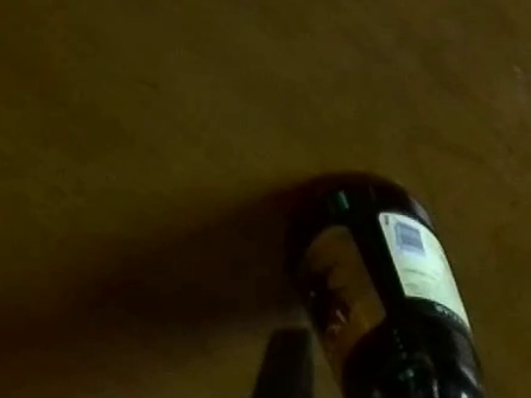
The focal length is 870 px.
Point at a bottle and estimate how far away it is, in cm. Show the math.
Position in the image: (368, 266)
Opposite edges: (339, 386), (470, 330)
Size in pixels = √((470 - 339)² + (386 - 330)²) = 142 px
Actual size ≈ 5.2 cm
Distance from the camera = focal length × actual size / size in pixels = 870 × 5.2 / 142 = 31.9 cm
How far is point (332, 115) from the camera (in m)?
0.42
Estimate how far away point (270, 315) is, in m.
0.46
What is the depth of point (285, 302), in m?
0.46
